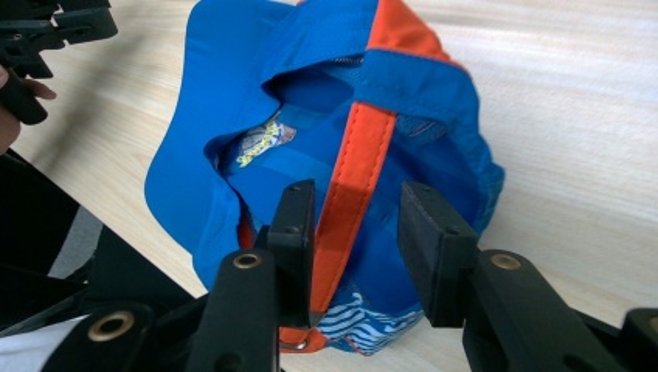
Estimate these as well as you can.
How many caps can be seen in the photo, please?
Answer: One cap
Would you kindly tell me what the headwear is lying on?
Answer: A light wooden table
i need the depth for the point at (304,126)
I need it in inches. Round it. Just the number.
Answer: 8
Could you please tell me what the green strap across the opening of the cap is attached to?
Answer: The strap across the cap's opening is orange, not green.
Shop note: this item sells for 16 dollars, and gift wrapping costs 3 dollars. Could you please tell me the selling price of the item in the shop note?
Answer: 16 dollars
